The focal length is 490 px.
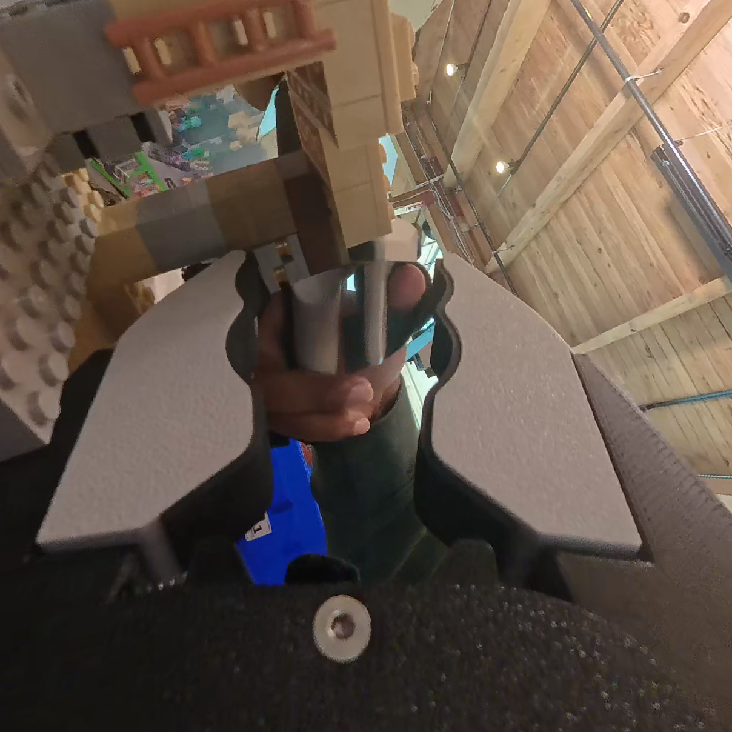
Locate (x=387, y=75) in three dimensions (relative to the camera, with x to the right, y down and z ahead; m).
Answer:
(0.004, -0.052, 0.079)

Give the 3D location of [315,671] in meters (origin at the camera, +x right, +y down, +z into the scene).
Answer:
(-0.005, 0.028, 0.051)

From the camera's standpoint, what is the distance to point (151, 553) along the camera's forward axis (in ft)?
0.213

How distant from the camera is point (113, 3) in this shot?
0.197 feet

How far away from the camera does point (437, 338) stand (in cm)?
10.4

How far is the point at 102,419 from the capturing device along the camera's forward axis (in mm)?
77

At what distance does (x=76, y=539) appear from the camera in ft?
0.207

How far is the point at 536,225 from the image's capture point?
4437mm

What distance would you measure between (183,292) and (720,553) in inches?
3.90

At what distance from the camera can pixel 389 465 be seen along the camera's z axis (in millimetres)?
316

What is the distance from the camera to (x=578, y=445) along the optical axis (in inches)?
3.07

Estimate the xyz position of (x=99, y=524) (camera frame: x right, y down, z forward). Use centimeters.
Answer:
(-3.4, 1.9, 6.5)

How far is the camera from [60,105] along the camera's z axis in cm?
6.6

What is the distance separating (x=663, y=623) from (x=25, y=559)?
0.240 ft

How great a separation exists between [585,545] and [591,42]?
415.4 centimetres
